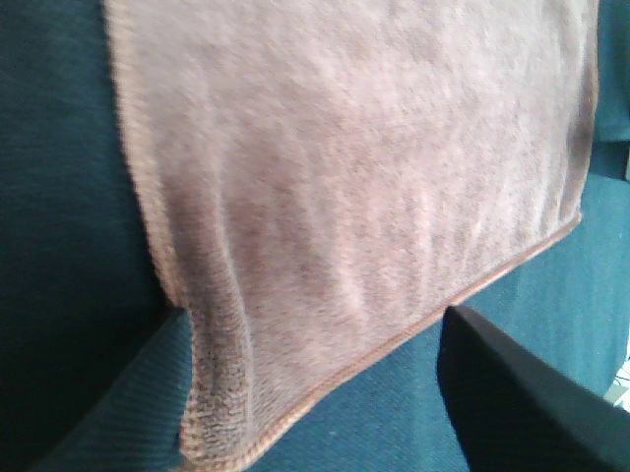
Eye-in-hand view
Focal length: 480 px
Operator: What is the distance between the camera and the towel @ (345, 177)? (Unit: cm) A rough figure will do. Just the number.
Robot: 16
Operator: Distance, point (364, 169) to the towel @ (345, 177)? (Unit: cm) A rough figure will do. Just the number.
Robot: 1
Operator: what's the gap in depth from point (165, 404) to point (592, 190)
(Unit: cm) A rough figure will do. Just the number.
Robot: 27
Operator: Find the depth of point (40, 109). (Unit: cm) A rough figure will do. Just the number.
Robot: 9
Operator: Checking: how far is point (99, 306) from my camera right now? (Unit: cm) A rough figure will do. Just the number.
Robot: 11
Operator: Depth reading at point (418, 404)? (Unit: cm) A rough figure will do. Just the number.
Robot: 22
